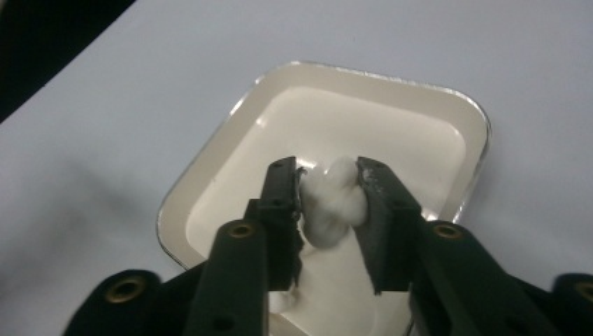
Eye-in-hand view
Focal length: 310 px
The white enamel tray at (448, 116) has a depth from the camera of 16.8 cm.
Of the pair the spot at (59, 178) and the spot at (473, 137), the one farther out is the spot at (59, 178).
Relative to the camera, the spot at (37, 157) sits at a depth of 29.5 cm.
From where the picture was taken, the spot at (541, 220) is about 13.5 cm away.
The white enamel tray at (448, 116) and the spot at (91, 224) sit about 25.2 cm from each other.
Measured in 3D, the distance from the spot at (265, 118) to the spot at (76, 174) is 17.7 cm.
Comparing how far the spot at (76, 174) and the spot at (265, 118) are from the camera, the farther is the spot at (76, 174).
